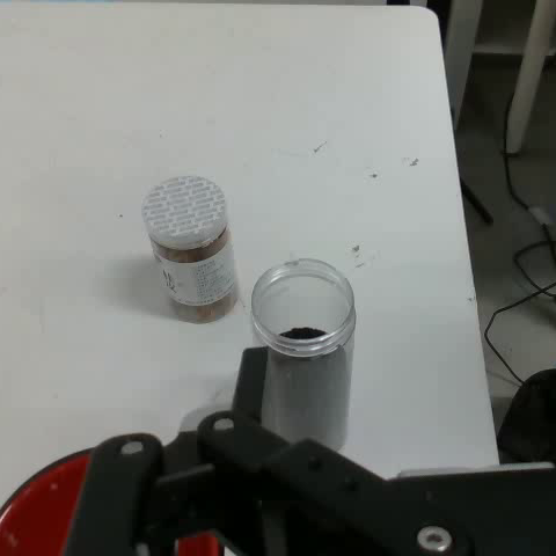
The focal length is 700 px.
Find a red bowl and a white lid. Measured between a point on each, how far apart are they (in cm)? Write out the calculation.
Red bowl: at (31, 524), depth ≈ 46.2 cm
White lid: at (183, 209), depth ≈ 53.0 cm
Offset in the image plane ≈ 23.0 cm
Depth offset = 53.0 − 46.2 = 6.8 cm
Total distance = √(offset in the image plane² + depth offset²) = √(23.0² + 6.8²) = 24.0 cm
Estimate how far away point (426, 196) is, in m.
0.70
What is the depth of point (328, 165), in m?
0.72
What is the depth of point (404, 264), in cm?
64.5
